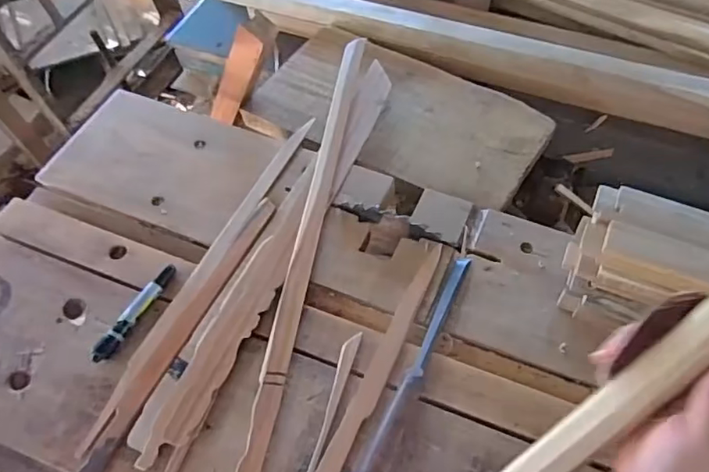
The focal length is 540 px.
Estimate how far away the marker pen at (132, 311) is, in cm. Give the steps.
Edge pixels: (174, 265), (93, 362)
True size across the view ~ 15.3 cm
Size in the image = sqrt((174 - 93)**2 + (362 - 265)**2) = 126 px
Depth = focal length * true size / size in the image = 540 * 15.3 / 126 = 65.6 cm
